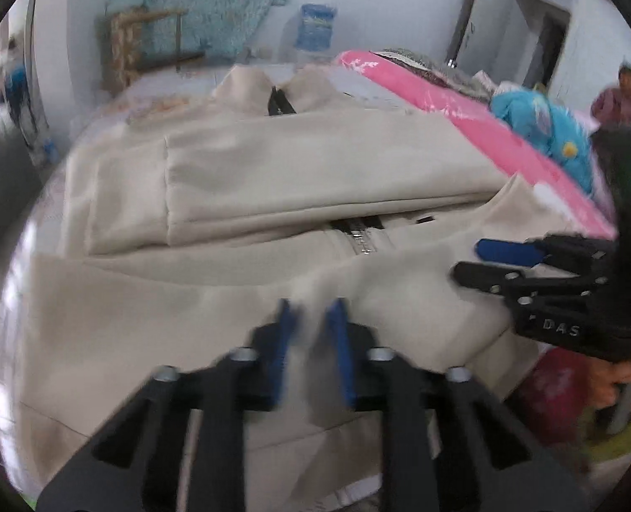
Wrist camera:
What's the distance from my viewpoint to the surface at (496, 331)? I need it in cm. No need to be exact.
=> About 14cm.
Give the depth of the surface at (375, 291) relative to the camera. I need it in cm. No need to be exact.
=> About 15cm.
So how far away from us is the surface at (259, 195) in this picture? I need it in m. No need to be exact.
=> About 0.17m.
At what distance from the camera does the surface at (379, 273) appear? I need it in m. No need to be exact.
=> About 0.15m.
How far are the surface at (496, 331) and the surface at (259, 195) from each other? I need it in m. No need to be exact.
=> About 0.19m.
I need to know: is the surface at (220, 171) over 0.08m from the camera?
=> Yes.
